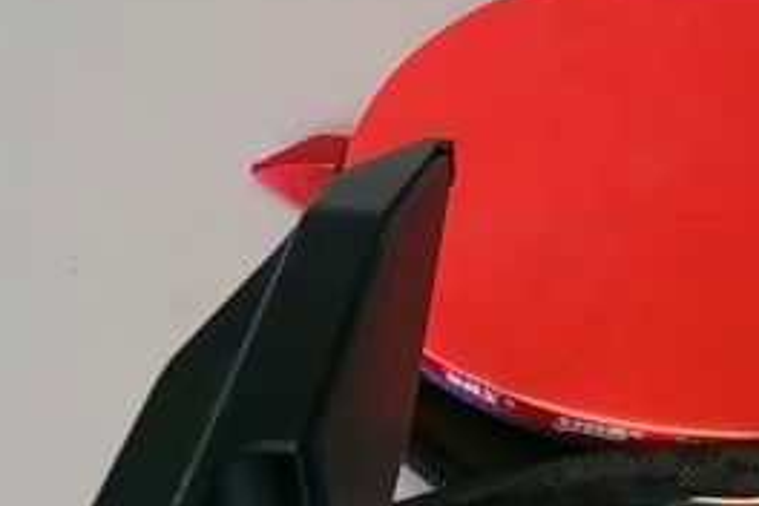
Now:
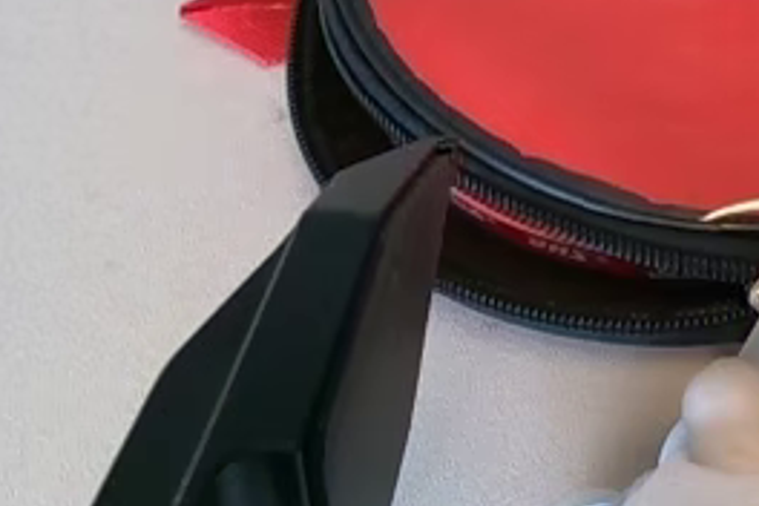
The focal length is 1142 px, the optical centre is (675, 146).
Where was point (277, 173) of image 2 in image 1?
hidden
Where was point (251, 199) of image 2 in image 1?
hidden
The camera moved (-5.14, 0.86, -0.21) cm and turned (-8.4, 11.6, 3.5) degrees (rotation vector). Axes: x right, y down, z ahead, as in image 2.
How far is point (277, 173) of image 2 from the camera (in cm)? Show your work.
Same point in image 1: hidden, so can't triangulate
Estimated depth ≈ 22.4 cm
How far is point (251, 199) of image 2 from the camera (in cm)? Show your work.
Same point in image 1: hidden, so can't triangulate
Estimated depth ≈ 22.0 cm
